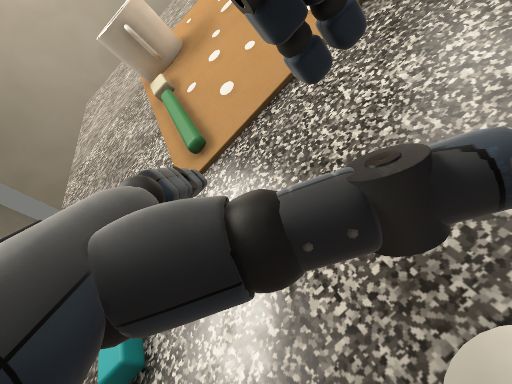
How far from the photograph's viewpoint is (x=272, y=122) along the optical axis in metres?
0.348

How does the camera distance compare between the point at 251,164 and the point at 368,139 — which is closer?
the point at 368,139

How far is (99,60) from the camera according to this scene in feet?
7.086

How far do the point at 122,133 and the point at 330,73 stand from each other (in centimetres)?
60.3

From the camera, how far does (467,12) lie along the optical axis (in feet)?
0.810

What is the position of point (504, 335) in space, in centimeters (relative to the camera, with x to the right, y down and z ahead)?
(9.3, 5.4, 11.4)

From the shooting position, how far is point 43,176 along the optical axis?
94.39 inches

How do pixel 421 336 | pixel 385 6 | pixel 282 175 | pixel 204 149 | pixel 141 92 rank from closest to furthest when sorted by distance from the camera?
pixel 421 336, pixel 282 175, pixel 385 6, pixel 204 149, pixel 141 92

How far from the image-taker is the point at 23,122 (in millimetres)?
2172

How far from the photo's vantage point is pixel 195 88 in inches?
21.94

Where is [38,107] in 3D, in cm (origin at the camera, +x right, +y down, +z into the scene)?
(-154.1, -59.9, 216.1)

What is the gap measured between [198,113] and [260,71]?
12.4 cm

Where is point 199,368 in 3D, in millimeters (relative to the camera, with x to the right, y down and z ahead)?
(-43, 135, 234)

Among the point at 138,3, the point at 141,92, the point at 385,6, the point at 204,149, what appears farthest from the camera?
the point at 141,92

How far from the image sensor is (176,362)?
0.827 ft

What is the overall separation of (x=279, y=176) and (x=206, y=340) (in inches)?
6.08

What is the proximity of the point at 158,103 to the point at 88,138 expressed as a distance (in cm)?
50.0

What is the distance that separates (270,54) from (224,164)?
179 millimetres

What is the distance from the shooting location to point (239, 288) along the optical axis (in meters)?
0.061

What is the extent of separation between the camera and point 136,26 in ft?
2.320

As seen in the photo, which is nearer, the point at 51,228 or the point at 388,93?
the point at 51,228

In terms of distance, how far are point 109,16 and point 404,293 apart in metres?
2.501

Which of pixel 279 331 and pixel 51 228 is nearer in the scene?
pixel 51 228
